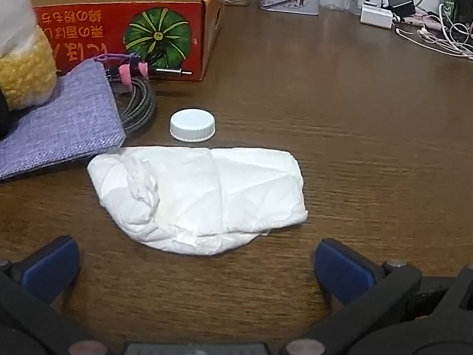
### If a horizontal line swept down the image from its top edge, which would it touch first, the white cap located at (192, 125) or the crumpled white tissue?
the white cap

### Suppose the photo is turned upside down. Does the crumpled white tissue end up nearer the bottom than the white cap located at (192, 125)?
no

